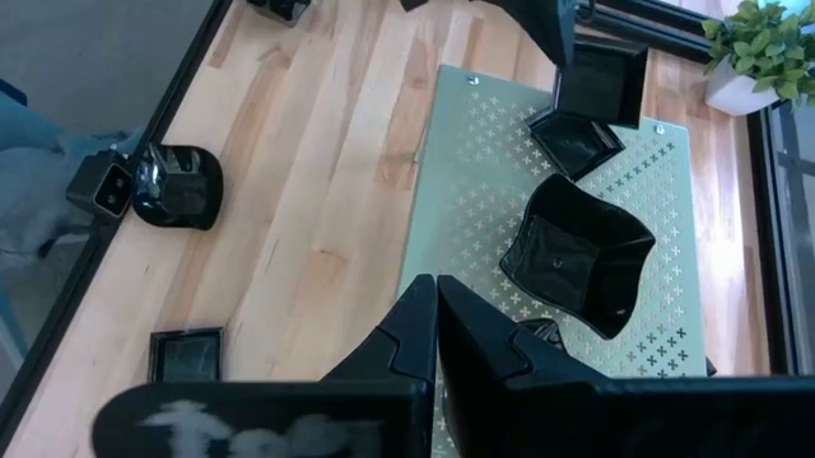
Could you tell me whether the larger scalloped plate at 574,270 would fit into a gap 4 centimeters wide? Yes or no?
Answer: No
Measure how far the small square plate at 599,78 and the larger scalloped plate at 574,270 are from each other. Answer in centimeters.
Answer: 13.8 centimeters
